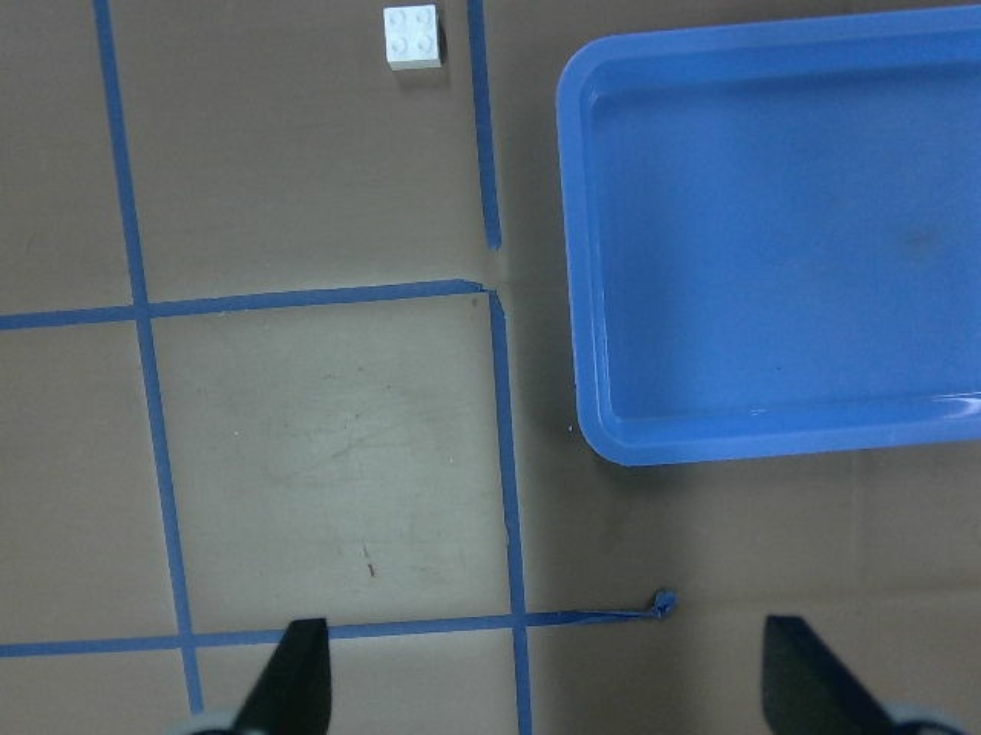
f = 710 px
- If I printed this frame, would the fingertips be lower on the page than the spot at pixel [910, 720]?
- No
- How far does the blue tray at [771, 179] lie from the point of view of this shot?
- 464 mm
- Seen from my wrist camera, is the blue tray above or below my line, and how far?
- 149 mm up
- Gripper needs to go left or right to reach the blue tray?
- Right
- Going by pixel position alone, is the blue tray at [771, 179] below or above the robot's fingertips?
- Above
